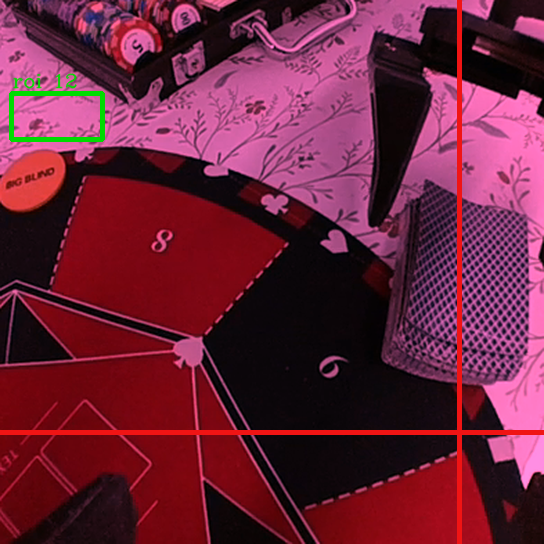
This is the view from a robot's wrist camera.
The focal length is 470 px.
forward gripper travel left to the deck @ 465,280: 12.0 centimeters
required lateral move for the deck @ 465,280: right
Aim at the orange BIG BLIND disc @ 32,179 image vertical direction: up
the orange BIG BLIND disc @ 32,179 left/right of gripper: left
